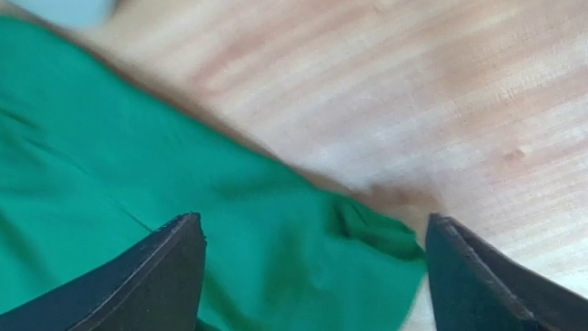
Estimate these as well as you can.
What's the camera-distance offset of the point at <513, 4> beyond the point at <443, 304>? Answer: approximately 13.4 cm
camera to the point at <58, 304> distance pls Answer: approximately 9.1 cm
Which object lies further away from the lens, the point at <51, 309> or the point at <202, 58>? Answer: the point at <202, 58>
What's the distance to the point at <456, 172> from the camera position? Answer: approximately 28.1 cm
Is the point at <348, 231> at less than 20 cm from the camera? Answer yes or no. Answer: no
